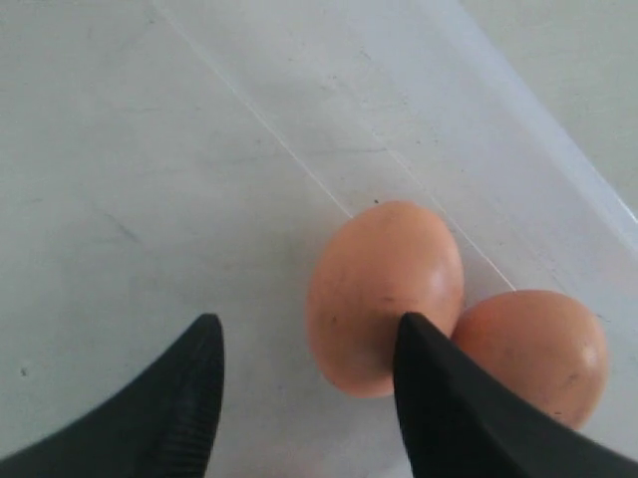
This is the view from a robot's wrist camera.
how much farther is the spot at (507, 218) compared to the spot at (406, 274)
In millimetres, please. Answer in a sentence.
In this image, the spot at (507, 218) is behind the spot at (406, 274) by roughly 43 millimeters.
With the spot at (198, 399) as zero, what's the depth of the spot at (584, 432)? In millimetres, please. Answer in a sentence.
The extra depth of the spot at (584, 432) over the spot at (198, 399) is 80 millimeters.
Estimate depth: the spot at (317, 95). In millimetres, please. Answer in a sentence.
The spot at (317, 95) is at a depth of 162 millimeters.
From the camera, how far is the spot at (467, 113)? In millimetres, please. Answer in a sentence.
The camera is separated from the spot at (467, 113) by 164 millimeters.
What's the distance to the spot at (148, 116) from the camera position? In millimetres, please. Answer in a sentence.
Along the camera's viewing axis, the spot at (148, 116) is 161 millimeters out.
